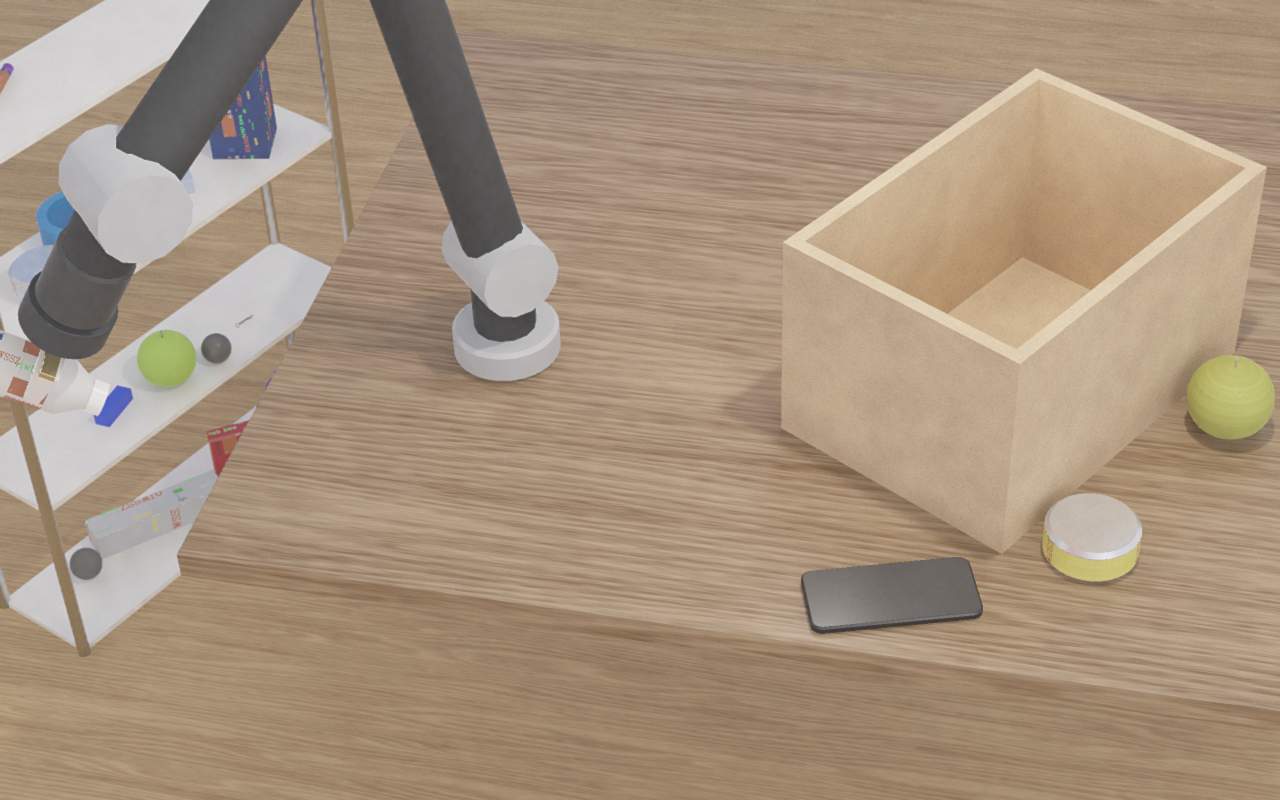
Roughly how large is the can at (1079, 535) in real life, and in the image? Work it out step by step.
Actual span: about 8.3 cm
Endpoints: (1044, 530), (1139, 544)
Apparent span = sqrt((1139 - 1044)^2 + (544 - 530)^2) = 96 px
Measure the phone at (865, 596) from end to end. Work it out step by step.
Actual span: about 15.1 cm
Endpoints: (805, 603), (976, 586)
Apparent span = sqrt((976 - 805)^2 + (603 - 586)^2) = 172 px
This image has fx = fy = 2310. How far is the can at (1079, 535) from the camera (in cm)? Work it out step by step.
Distance = focal length * actual span / apparent span = 2310 * 8.3 / 96 = 199.7 cm
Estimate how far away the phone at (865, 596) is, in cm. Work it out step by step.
Distance = focal length * actual span / apparent span = 2310 * 15.1 / 172 = 202.8 cm
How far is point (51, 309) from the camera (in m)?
1.924
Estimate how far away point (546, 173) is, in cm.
254.4
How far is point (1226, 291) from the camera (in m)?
2.188
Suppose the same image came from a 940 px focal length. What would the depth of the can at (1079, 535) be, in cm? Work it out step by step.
Distance = focal length * actual span / apparent span = 940 * 8.3 / 96 = 81.3 cm
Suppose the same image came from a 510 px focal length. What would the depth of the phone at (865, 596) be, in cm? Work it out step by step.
Distance = focal length * actual span / apparent span = 510 * 15.1 / 172 = 44.8 cm
